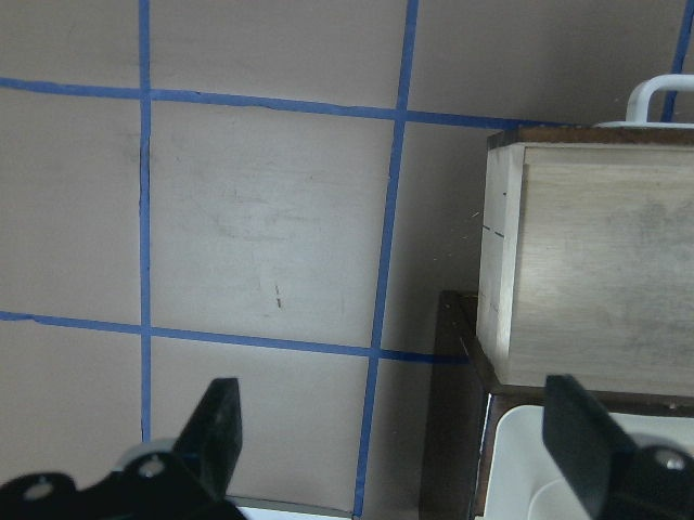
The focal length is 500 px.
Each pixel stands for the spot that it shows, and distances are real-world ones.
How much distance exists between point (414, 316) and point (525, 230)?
0.572 ft

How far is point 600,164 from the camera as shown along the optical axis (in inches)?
13.91

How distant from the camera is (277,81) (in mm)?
477

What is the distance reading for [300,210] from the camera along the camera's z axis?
495 mm

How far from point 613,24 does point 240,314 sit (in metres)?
0.45

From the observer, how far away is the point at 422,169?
48.3cm

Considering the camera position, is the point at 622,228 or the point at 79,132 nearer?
the point at 622,228

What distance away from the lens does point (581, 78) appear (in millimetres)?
465

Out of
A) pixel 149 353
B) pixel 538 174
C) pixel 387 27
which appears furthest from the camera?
pixel 149 353

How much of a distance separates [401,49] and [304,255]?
0.708 feet

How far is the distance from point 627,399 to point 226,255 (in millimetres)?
372

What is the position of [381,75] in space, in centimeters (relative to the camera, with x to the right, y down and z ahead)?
(2.9, -17.6, 47.2)

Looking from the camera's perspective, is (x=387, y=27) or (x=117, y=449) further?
(x=117, y=449)

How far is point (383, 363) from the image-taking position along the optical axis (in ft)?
1.70

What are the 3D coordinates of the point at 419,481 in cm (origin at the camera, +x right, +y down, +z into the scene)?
(7.4, 23.5, 53.7)

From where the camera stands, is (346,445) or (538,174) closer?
(538,174)

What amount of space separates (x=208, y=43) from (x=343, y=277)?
0.845 ft

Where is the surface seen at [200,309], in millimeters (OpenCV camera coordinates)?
(-154, 48, 516)

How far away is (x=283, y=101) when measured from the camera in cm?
47.9

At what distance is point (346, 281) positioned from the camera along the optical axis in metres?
0.51

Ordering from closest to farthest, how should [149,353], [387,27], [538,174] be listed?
[538,174]
[387,27]
[149,353]

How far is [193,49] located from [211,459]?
456 mm

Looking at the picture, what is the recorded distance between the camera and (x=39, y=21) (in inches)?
18.85
